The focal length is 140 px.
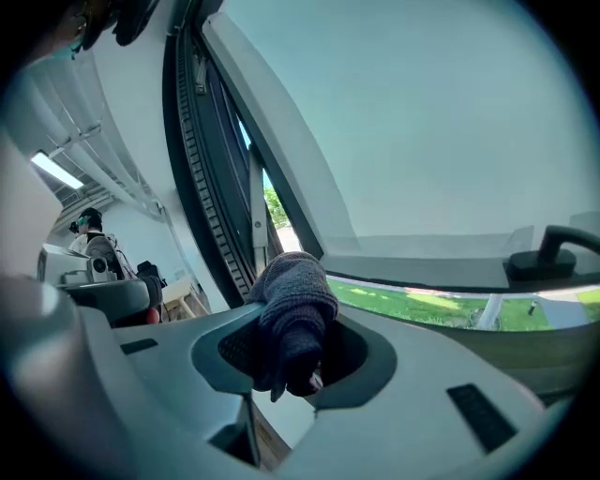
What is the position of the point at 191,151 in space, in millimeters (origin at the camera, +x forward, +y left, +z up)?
(170, 167, 132)

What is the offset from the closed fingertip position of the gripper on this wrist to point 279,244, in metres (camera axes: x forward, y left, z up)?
(0.210, 0.035, 0.034)

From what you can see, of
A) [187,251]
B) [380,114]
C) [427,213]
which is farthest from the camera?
[187,251]

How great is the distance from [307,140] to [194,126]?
19.3cm

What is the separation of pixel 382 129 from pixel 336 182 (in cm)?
10.9

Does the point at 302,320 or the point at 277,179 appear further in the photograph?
the point at 277,179

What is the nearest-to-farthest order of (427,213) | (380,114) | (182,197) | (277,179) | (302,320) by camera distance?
(302,320), (380,114), (427,213), (182,197), (277,179)

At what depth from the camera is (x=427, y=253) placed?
175 millimetres

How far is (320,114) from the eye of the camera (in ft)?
0.592

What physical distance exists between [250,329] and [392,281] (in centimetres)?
20.4

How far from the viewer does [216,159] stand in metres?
0.196

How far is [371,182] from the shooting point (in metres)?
0.190

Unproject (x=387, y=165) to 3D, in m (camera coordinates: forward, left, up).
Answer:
(0.163, -0.121, 0.096)

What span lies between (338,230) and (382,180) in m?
0.125

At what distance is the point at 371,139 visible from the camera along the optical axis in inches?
6.20

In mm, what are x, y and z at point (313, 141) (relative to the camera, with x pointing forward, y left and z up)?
(214, -25, 161)

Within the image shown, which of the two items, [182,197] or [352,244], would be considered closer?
[182,197]

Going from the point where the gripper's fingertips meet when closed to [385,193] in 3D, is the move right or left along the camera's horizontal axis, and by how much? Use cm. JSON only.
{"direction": "right", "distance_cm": 13.4}

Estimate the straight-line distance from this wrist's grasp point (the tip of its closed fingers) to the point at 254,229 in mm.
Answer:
171

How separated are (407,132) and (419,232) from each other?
0.137 meters

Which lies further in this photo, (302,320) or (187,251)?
(187,251)

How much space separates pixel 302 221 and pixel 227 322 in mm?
243

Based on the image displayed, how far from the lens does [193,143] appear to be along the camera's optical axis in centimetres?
17.0

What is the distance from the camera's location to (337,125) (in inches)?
6.87

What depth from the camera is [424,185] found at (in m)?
0.141

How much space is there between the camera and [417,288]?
6.27 inches

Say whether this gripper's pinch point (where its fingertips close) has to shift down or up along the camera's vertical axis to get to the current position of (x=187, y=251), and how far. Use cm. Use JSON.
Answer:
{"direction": "down", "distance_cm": 26.1}
